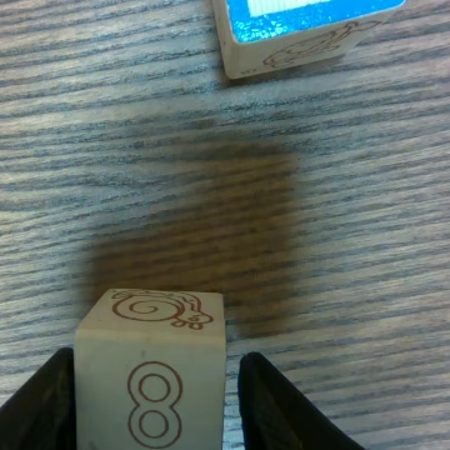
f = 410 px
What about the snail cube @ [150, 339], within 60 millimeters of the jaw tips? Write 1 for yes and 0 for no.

1

